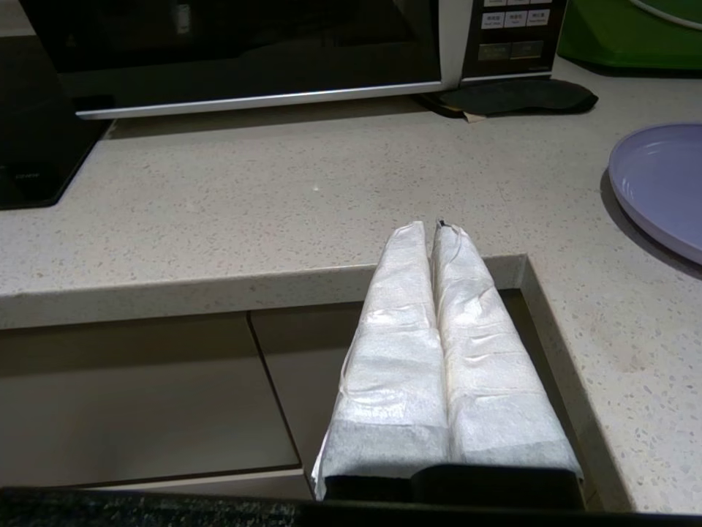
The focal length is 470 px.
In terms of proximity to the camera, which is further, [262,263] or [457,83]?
[457,83]

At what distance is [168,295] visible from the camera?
0.36 metres

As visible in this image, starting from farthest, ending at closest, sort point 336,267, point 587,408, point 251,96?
point 251,96
point 336,267
point 587,408

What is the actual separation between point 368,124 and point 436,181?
0.12 metres

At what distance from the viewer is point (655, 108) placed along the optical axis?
1.523ft

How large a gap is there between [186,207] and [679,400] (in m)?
0.39

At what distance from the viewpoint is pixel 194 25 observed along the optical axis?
0.42 m

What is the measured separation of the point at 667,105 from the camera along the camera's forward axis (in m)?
0.47

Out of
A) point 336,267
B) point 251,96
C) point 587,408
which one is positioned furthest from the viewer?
point 251,96

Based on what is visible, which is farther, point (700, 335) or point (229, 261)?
point (229, 261)

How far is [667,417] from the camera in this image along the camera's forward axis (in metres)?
0.24

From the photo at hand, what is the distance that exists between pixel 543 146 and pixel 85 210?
419mm

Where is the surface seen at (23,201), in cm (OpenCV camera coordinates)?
(-29.5, -5.6, 43.8)

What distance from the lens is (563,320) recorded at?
290 mm

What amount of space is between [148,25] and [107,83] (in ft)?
0.24

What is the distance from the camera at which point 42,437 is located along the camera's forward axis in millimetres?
474

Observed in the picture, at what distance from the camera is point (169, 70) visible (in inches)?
17.47

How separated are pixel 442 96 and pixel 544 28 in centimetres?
11.3

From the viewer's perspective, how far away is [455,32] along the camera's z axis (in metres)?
0.42

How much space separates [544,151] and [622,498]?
0.989 ft

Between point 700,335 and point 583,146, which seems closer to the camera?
point 700,335

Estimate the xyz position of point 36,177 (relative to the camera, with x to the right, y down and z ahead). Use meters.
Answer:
(-0.301, -0.082, 0.465)

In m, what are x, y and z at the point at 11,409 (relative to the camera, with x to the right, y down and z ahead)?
(-0.306, 0.132, 0.437)
